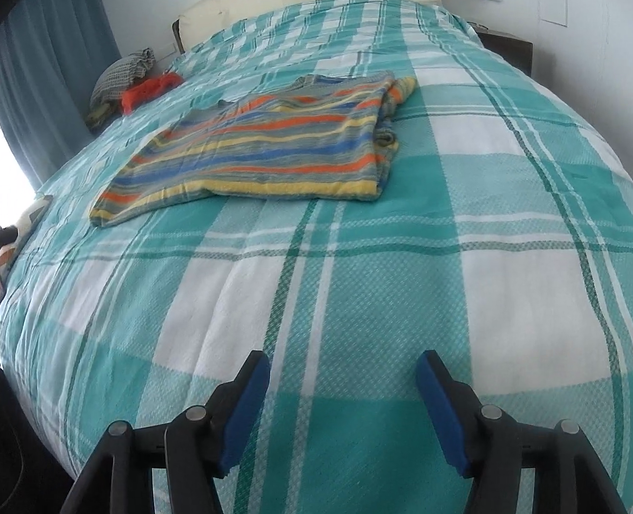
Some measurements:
In this picture, how far from the camera is the bedspread @ (477, 241)? Report lengths in mm.
Around 136 mm.
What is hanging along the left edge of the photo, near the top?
A blue-grey curtain
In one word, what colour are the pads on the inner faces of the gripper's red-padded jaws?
Blue
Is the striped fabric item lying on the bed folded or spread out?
The striped fabric item is folded.
The spot at (107, 315) is less than 300 mm from camera, true?
Yes.
Which is farther out, the spot at (217, 324) or the spot at (365, 193)?
The spot at (365, 193).
